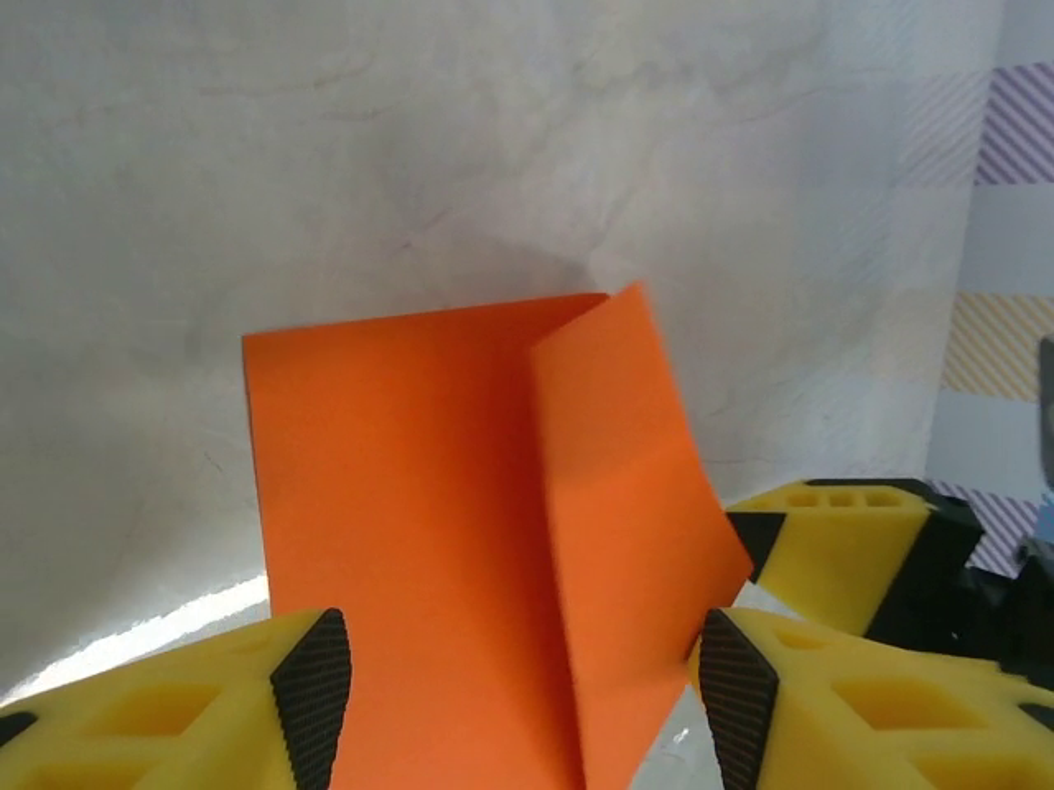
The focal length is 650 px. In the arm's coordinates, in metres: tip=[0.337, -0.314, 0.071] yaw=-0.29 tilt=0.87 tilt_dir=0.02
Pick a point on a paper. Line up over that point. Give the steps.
Paper: pixel (414, 527)
Going straight down, the gripper lands at: (335, 546)
Gap right in the picture ≈ 0.019 m
Gap up in the picture ≈ -0.003 m
Picture right, in the arm's axes = (cos(yaw), sin(yaw)) = (cos(-0.29), sin(-0.29)) = (0.958, -0.286)
Picture up, in the arm's axes = (-sin(yaw), cos(yaw)) = (0.286, 0.958)
Move = gap right * picture right + gap up * picture up = 0.019 * (0.958, -0.286) + (-0.003) * (0.286, 0.958) = (0.017, -0.008) m
Target = tip + move = (0.337, -0.314) + (0.017, -0.008) = (0.354, -0.322) m
Distance to move = sqrt(0.017^2 + (-0.008)^2) = 0.019 m
Lined up before moving (within 0.02 m)? 0.019 < 0.02, so yes
